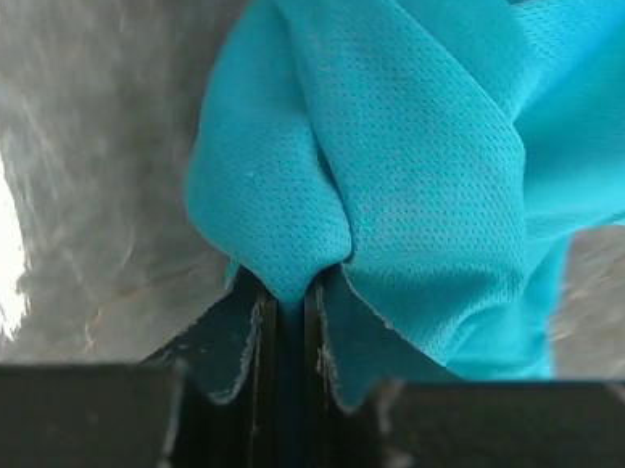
[INFO] farther from viewpoint the surface at <273, 314> vs the surface at <115, 449>: the surface at <273, 314>
[INFO] the surface at <443, 447> depth estimate: 32 mm
[INFO] proximity winner the surface at <297, 135> vs the surface at <393, 401>: the surface at <393, 401>
[INFO] farther-by the surface at <530, 328> vs the surface at <506, 190>: 140 mm
[INFO] true distance the surface at <297, 135> to the surface at <393, 401>: 91 mm
